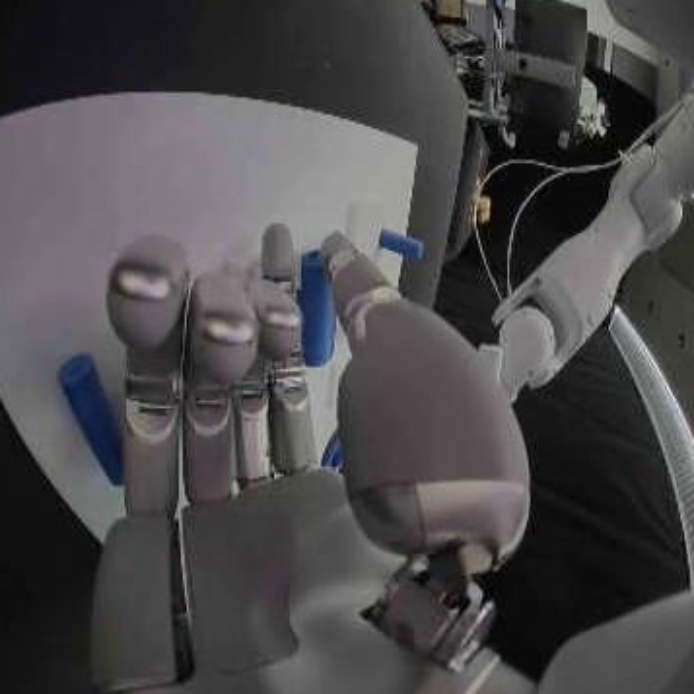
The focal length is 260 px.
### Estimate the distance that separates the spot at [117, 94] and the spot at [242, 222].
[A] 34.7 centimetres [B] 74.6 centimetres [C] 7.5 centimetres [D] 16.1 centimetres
C

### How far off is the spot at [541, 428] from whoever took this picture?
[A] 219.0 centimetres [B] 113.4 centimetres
B

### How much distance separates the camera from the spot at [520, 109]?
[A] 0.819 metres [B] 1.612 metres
A

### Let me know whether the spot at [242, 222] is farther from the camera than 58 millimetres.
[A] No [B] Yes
B

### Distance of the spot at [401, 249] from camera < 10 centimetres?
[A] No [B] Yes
A

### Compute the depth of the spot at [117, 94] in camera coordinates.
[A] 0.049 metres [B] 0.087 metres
A

